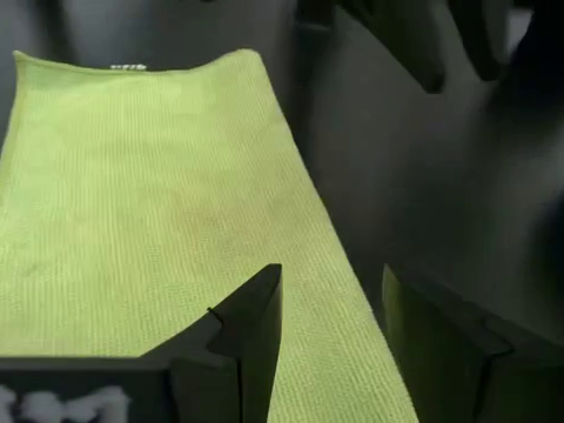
In the gripper's forward direction, the gap from the tips to the lime green towel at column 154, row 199 measures nine centimetres.
